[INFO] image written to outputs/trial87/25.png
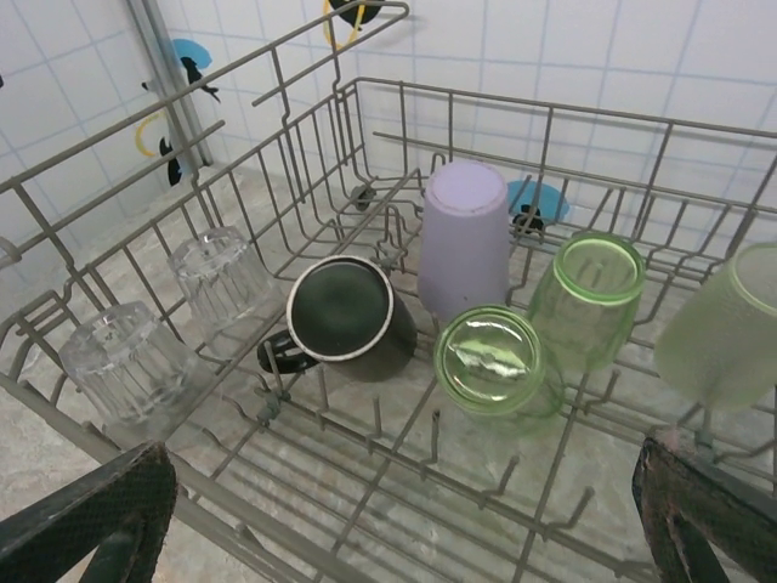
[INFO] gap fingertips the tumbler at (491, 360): 16.9 centimetres.
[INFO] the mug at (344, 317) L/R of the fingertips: Left.
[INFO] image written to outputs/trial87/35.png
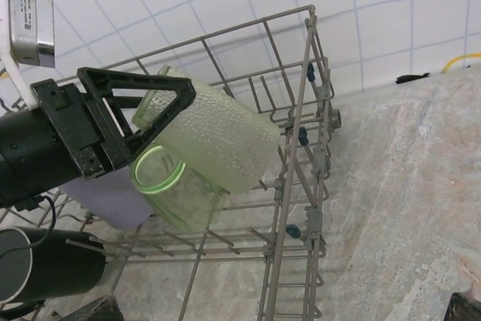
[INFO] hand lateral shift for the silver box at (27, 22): Left 16.3 centimetres.
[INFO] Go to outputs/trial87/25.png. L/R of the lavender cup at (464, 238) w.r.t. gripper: Right.
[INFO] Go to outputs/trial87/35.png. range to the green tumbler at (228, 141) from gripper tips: 20.8 centimetres.
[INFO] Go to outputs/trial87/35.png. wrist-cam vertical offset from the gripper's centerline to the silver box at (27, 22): Up 7.8 centimetres.
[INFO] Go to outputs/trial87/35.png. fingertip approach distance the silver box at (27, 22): 16.5 centimetres.
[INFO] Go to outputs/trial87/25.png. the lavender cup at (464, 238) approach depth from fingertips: 26.2 centimetres.
